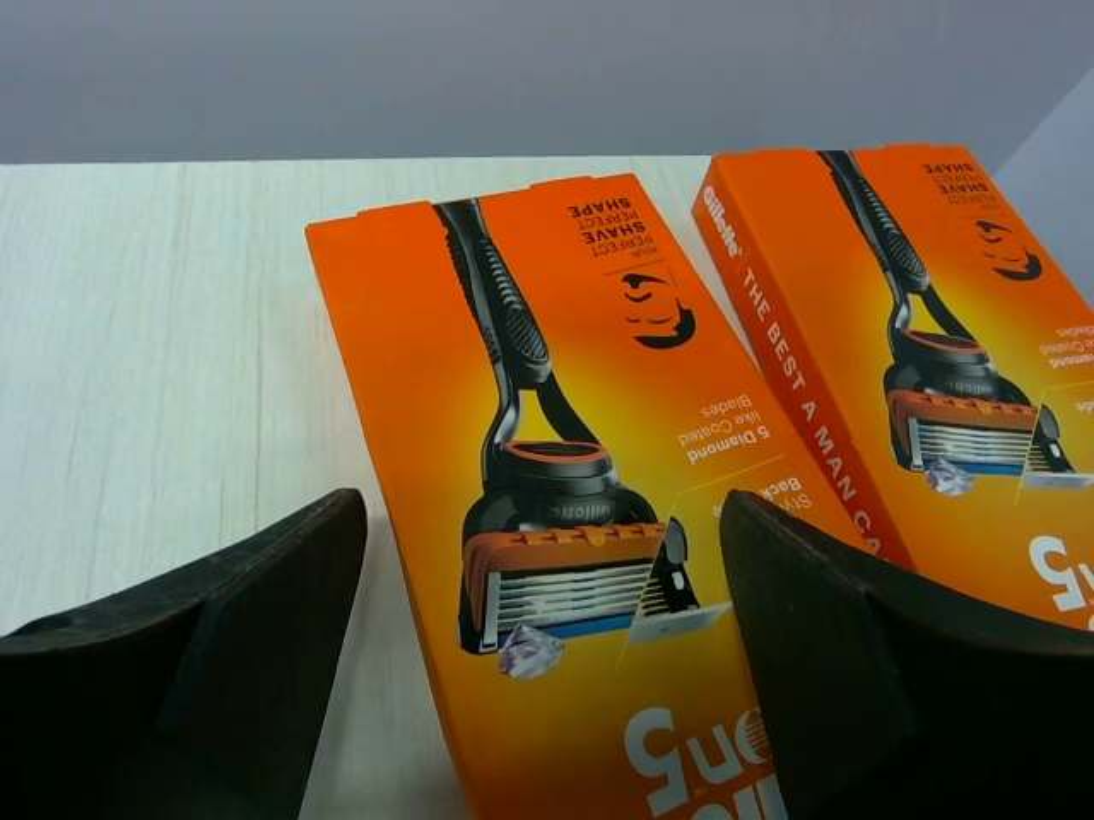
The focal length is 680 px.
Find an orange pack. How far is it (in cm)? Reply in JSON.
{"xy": [564, 402], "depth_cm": 15.5}
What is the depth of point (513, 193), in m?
0.188
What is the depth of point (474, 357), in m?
0.158
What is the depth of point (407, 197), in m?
0.219
